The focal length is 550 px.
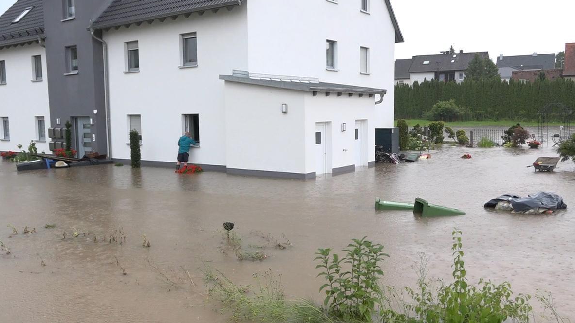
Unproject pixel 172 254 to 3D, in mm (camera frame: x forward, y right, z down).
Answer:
(8827, -1848, 1500)

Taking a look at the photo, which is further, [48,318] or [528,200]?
[528,200]

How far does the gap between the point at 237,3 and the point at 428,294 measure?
1416cm

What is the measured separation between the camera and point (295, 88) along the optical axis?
1748 cm

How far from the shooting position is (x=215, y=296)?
22.2 feet

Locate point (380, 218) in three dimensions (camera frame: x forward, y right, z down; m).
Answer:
(11.39, 1.91, 1.18)

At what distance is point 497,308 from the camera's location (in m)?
5.18

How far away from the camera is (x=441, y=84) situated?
5655 centimetres

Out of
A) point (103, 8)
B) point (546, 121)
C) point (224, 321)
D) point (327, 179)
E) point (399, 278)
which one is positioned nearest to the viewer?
point (224, 321)

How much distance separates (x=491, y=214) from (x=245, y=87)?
31.8ft

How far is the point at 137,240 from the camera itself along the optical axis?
9807mm

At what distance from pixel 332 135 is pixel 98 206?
28.4 ft

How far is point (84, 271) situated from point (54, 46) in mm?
20392

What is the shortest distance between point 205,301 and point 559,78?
170 ft

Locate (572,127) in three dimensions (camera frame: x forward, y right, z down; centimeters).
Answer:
(4394, 2253, -267)

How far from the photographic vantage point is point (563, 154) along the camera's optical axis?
19.5 metres

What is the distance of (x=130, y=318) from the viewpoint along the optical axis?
6116 mm

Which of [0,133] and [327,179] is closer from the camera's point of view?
[327,179]

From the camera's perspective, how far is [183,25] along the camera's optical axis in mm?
20843

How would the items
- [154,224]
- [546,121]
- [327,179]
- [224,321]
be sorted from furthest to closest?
[546,121] → [327,179] → [154,224] → [224,321]

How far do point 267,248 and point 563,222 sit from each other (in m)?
6.01

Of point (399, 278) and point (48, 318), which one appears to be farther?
point (399, 278)

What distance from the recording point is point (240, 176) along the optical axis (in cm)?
1885
